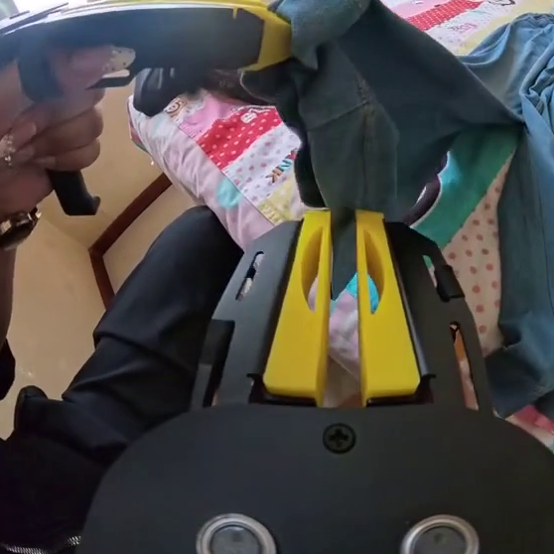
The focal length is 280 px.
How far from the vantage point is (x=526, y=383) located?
0.156 meters

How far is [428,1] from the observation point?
50.6 cm

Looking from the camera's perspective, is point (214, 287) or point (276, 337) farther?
point (214, 287)

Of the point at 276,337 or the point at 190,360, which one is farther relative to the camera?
the point at 190,360

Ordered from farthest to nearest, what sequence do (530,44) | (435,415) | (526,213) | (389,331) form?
1. (530,44)
2. (526,213)
3. (389,331)
4. (435,415)

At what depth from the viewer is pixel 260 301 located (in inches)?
3.30

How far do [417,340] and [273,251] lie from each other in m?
0.055

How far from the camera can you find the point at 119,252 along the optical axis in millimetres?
1467

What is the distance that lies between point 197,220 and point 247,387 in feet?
1.333

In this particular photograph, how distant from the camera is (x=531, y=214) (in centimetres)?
22.2

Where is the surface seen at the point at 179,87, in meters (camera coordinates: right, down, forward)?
(-0.249, -0.415, 0.534)

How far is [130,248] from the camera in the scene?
144.6 centimetres

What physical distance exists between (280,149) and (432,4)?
2.615 feet

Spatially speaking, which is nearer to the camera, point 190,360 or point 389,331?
point 389,331

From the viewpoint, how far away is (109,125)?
1.076 metres

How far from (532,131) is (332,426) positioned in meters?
0.439

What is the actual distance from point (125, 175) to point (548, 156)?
1.639 metres

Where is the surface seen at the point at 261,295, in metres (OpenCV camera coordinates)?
(-0.005, 0.006, 0.085)

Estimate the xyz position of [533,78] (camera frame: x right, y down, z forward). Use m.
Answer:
(0.434, -0.329, 0.253)

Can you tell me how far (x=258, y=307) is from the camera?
0.270 feet

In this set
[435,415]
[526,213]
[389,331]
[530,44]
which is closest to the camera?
[435,415]

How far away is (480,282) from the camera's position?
231 millimetres

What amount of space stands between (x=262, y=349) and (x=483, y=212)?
31.9 cm
